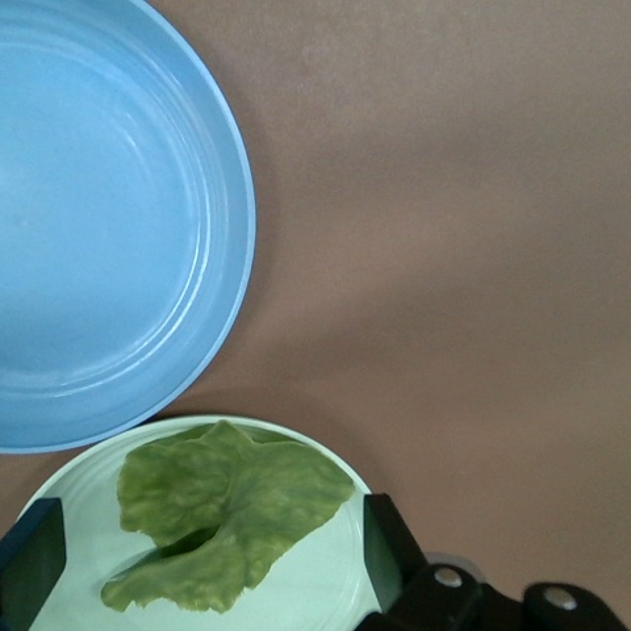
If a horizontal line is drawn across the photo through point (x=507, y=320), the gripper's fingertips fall below it.
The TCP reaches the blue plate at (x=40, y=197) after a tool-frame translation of 8 cm to the left, 10 cm up and 7 cm forward.
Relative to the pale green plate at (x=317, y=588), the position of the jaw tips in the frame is higher.
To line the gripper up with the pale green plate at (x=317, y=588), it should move 5 cm to the right and 10 cm down.
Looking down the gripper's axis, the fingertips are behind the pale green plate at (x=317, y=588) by 10 cm.
